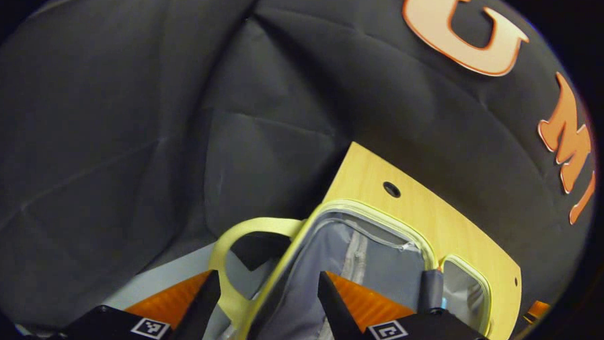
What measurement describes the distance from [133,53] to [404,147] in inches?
27.61

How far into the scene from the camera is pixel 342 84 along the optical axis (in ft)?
1.711

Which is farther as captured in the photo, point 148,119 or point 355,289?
point 148,119

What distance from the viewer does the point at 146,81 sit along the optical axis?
0.324 meters

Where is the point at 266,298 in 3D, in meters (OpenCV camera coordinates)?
(-0.028, 0.131, 0.161)

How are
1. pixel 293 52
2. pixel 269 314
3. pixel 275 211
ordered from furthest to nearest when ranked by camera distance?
pixel 275 211 → pixel 293 52 → pixel 269 314

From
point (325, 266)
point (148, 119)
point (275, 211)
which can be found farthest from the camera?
point (275, 211)

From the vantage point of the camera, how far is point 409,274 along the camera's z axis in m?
0.268

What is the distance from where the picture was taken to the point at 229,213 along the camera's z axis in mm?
829

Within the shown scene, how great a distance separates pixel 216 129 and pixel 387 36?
1.875 feet

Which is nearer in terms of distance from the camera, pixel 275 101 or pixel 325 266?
pixel 325 266

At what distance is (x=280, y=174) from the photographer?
29.02 inches

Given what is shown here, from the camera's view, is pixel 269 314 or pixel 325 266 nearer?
pixel 269 314

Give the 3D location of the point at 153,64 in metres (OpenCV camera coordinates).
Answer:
(-0.287, -0.255, 0.310)

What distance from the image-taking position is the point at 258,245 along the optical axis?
0.893 meters

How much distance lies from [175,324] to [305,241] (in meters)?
0.198

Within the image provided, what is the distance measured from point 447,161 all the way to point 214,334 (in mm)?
1078

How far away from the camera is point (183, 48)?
343 millimetres

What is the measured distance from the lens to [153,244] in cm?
62.8

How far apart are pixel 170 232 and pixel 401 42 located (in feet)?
3.357

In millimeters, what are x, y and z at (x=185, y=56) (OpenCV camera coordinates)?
(-244, -294, 366)

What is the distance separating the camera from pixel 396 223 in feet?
1.038

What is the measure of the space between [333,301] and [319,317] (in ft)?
0.406
